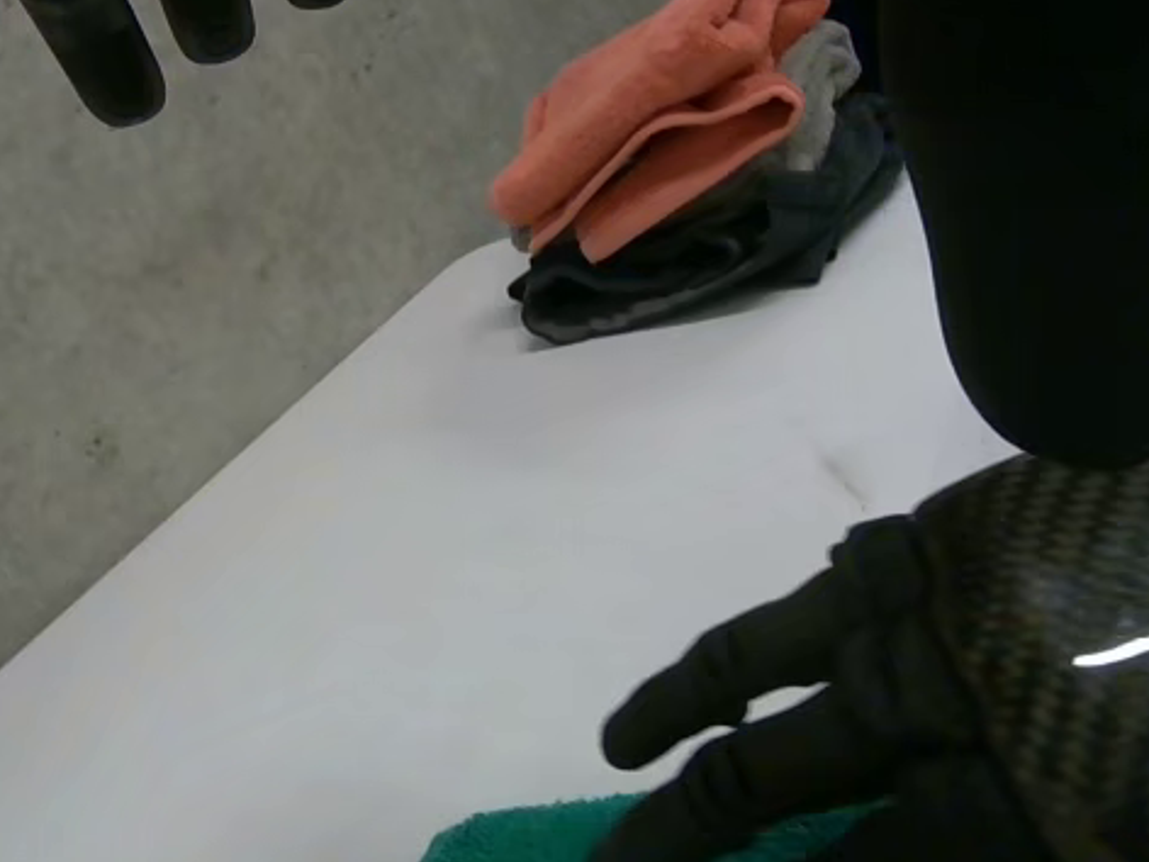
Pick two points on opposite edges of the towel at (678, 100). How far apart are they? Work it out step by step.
True span ≈ 25.2 cm
Endpoints: (502, 218), (826, 2)
Span in the image = sqrt((826 - 502)^2 + (218 - 2)^2) = 389 px
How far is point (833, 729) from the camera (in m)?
0.170
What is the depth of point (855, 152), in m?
0.580
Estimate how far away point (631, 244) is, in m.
0.611
